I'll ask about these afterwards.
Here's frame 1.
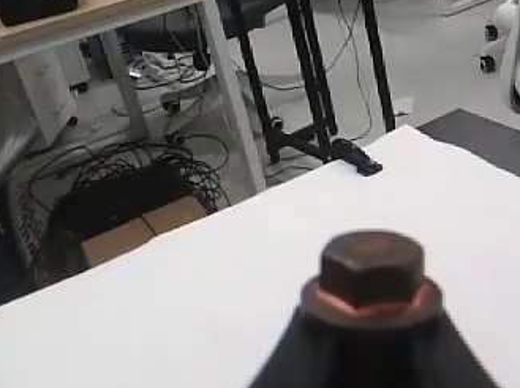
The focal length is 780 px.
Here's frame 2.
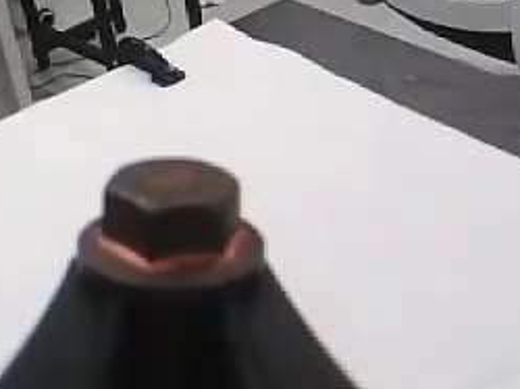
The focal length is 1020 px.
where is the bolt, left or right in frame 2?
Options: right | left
left

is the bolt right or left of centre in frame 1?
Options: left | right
right

